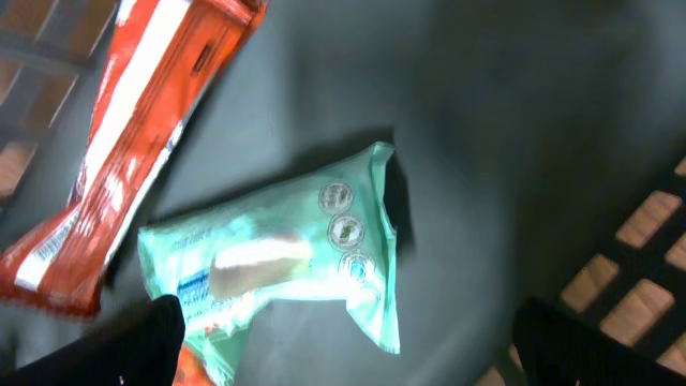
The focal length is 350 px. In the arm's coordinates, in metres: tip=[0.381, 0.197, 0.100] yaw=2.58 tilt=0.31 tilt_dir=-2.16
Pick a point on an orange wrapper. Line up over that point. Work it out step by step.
Orange wrapper: at (179, 36)
Spot straight below the gripper: (342, 266)
Error right in the image ≈ -0.066 m
Error up in the image ≈ 0.088 m
Image right, in the arm's axes = (cos(yaw), sin(yaw)) = (cos(2.58), sin(2.58)) = (-0.846, 0.533)
Image up, in the arm's axes = (-sin(yaw), cos(yaw)) = (-0.533, -0.846)
Move = error right * image right + error up * image up = -0.066 * (-0.846, 0.533) + 0.088 * (-0.533, -0.846) = (0.009, -0.110) m
Goal = tip + move = (0.381, 0.197) + (0.009, -0.110) = (0.390, 0.087) m
Length of the move = sqrt(0.009^2 + (-0.110)^2) = 0.110 m
Lined up before moving (within 0.02 m)? 0.110 >= 0.02, so no
